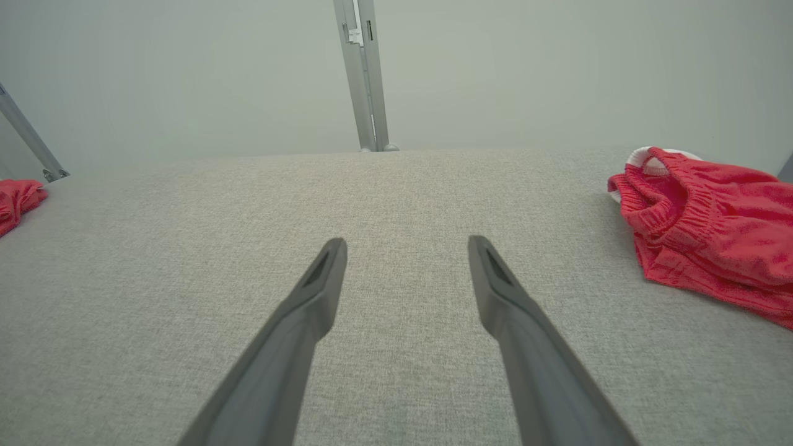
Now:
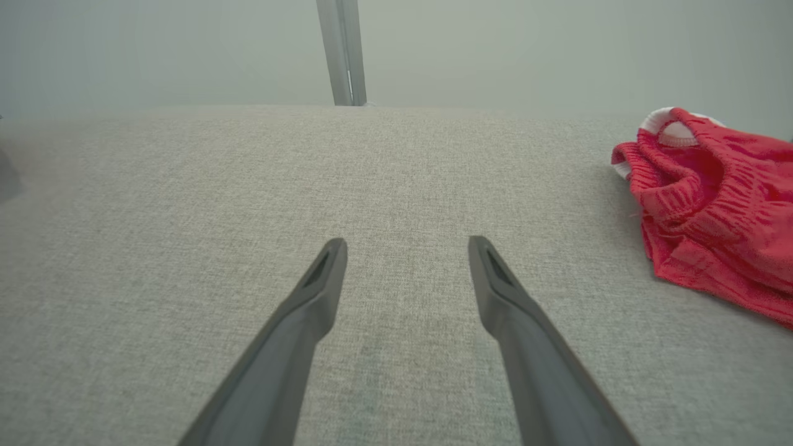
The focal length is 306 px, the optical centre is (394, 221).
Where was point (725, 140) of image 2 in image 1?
[692, 170]
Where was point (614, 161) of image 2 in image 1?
[610, 189]
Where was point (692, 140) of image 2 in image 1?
[667, 171]
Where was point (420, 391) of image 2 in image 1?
[472, 365]
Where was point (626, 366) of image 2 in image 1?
[623, 344]
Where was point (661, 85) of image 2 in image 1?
[659, 112]
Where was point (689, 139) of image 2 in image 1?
[666, 170]
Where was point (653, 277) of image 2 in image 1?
[644, 280]
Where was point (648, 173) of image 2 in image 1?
[634, 199]
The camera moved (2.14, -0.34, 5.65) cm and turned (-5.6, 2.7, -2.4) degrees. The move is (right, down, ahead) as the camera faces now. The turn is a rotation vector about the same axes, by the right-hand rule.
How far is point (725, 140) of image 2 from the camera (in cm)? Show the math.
Same point in image 1: (692, 170)
Lens distortion: too large to triangulate
Depth ≈ 16.4 cm
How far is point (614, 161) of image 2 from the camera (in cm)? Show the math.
Same point in image 1: (610, 189)
Lens distortion: small
Without the rotation = (610, 189) rotated by (5.6, -2.7, 2.4) degrees = (593, 169)
Parallax in x = 593 − 614 = -21 px
Pixels from centre = 593 − 394 = 199 px
Depth = (focal length × move right − pixels from centre × move ahead) ÷ parallax = (306 × 2.14 − 199 × 5.65) ÷ (-21) = (654.84 − 1124.35) ÷ (-21) = -469.51 ÷ (-21) = 22.4 cm
